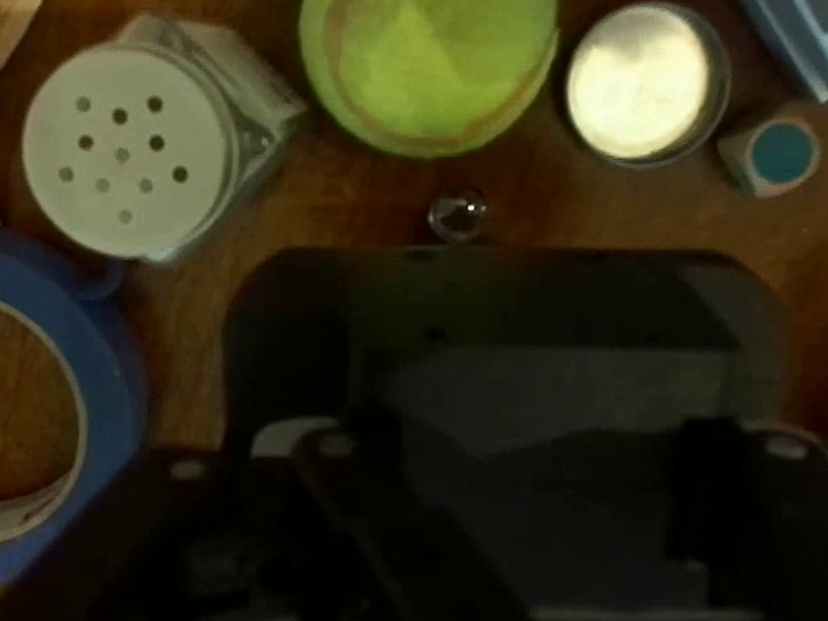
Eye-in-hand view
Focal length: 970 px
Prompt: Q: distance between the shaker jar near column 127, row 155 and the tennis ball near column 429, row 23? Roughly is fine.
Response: 72 mm

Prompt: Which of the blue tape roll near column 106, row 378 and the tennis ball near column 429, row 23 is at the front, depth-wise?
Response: the tennis ball

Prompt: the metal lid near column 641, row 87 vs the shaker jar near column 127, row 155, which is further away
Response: the metal lid

